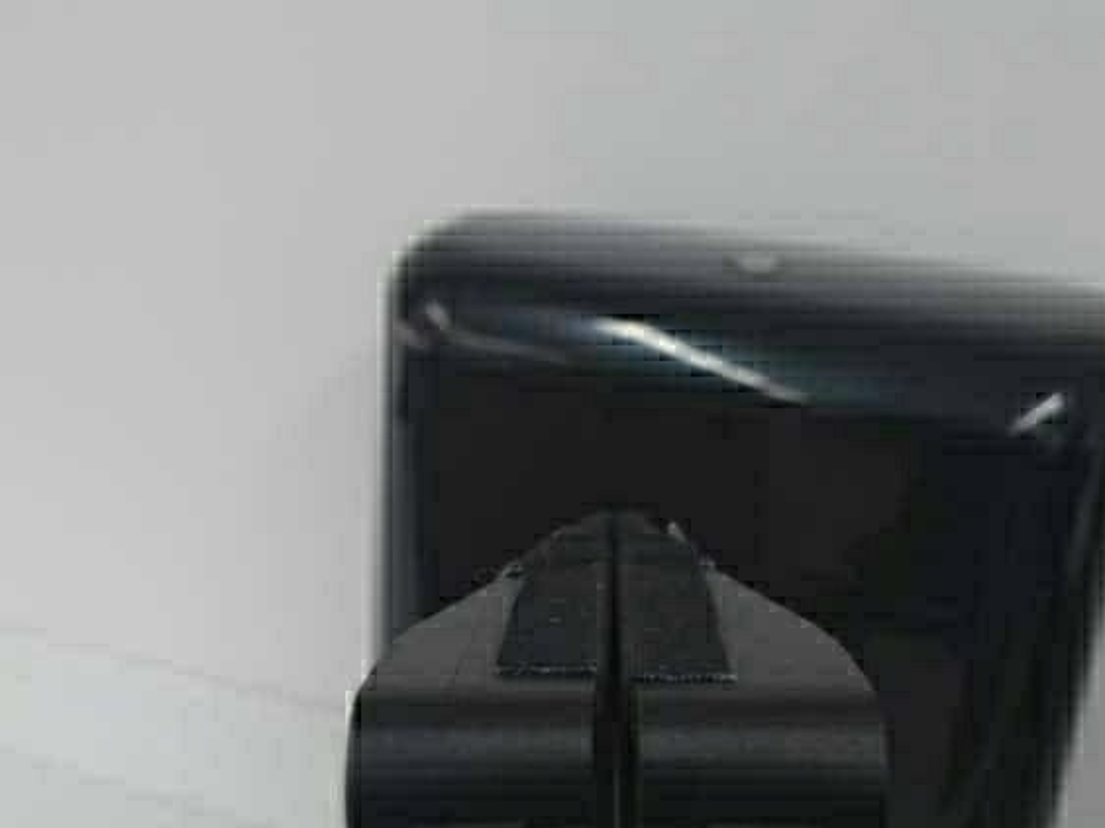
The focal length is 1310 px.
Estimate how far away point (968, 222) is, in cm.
60.2
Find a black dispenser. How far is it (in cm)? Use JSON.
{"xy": [784, 434], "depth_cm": 48.6}
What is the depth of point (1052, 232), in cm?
59.3
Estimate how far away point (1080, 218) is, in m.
0.587
